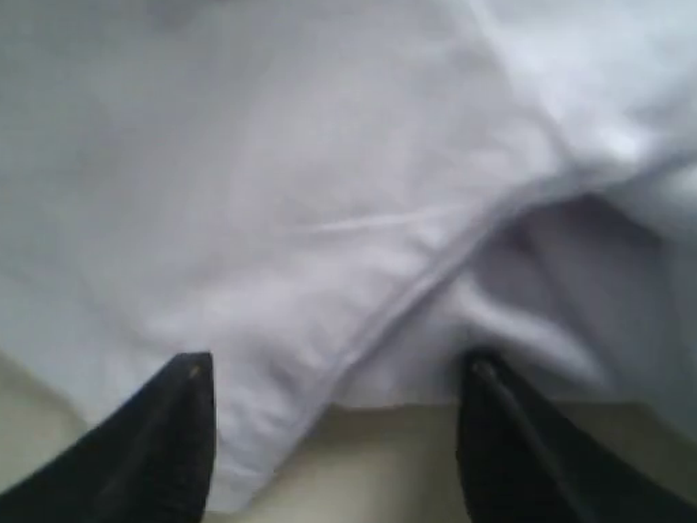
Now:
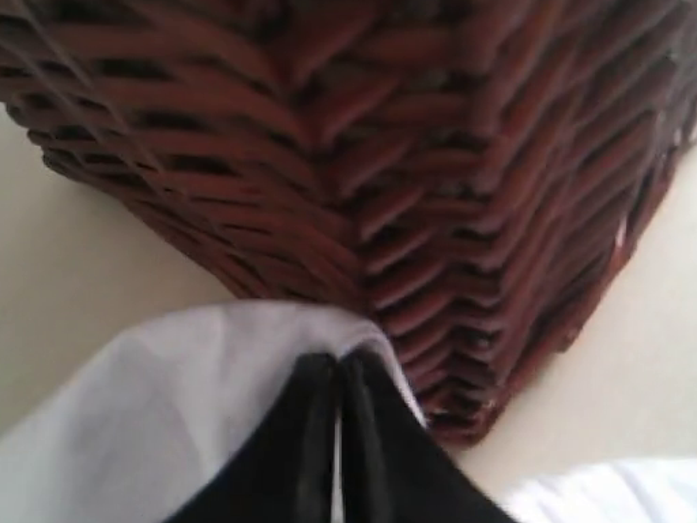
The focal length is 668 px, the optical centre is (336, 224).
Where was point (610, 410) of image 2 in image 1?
out of view
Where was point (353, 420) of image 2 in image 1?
on the gripper
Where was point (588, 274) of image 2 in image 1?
out of view
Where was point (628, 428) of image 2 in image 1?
out of view
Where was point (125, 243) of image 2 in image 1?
out of view
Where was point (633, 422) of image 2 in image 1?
out of view
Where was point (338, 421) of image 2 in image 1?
on the gripper
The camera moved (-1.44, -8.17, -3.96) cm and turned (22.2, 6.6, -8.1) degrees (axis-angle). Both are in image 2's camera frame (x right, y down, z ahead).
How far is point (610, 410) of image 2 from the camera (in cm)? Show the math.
Match in image 1: out of view, so can't triangulate
Estimated depth ≈ 20.7 cm
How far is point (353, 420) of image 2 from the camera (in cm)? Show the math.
Match in image 1: it moves with the camera, so can't triangulate
Estimated depth ≈ 9.5 cm
